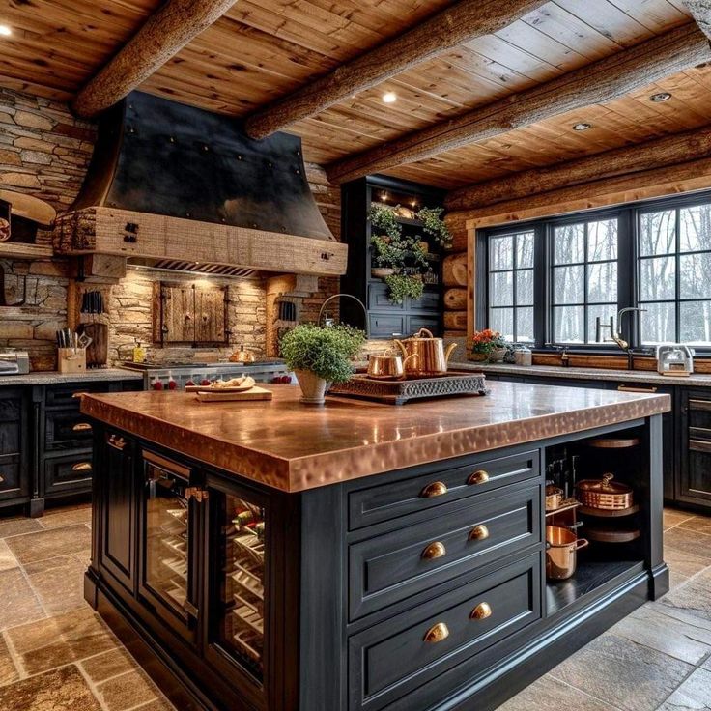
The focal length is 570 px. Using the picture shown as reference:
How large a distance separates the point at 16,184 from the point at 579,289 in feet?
16.2

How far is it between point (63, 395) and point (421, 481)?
3165 millimetres

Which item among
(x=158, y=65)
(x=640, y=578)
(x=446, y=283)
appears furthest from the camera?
(x=446, y=283)

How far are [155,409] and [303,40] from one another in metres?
2.49

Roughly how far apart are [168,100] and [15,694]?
401 centimetres

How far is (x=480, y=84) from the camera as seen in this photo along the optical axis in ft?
13.0

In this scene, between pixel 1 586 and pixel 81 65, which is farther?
pixel 81 65

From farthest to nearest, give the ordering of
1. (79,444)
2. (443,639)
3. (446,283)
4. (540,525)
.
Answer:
(446,283)
(79,444)
(540,525)
(443,639)

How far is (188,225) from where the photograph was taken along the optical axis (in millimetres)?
4301

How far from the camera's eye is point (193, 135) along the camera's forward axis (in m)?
4.54

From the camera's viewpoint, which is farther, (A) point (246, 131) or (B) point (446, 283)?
(B) point (446, 283)

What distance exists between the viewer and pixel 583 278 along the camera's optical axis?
5520 mm

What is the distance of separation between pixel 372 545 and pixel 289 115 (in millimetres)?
3618

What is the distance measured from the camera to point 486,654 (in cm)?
186

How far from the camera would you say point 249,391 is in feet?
7.97

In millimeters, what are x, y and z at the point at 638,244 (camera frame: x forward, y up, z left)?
(5105, 996, -2545)

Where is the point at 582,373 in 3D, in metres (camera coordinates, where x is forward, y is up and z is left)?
(4.68, -0.15, -1.87)

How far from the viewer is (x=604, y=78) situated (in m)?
3.53

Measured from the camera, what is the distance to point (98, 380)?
400 centimetres

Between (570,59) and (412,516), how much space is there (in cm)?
324

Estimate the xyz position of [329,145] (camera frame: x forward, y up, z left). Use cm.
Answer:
(530, 196, 24)

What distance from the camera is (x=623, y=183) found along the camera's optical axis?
5.07m

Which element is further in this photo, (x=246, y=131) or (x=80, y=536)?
(x=246, y=131)
